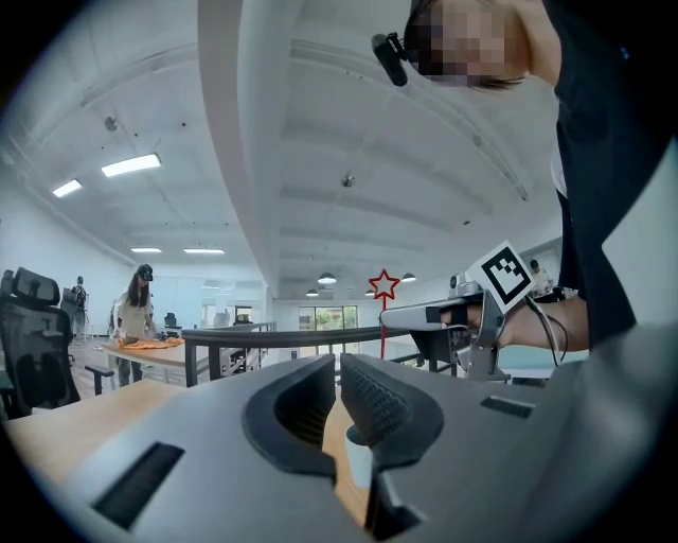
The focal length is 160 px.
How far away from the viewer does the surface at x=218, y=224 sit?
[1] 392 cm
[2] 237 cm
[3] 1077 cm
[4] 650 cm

1

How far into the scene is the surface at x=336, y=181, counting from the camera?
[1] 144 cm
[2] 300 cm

2

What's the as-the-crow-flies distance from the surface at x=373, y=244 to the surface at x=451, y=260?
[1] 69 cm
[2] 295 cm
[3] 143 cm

2

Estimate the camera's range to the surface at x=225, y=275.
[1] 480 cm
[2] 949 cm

1

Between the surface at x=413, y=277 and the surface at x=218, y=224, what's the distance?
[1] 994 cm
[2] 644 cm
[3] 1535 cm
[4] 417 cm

2

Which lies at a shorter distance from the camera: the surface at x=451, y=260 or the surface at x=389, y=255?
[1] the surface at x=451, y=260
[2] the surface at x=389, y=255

1

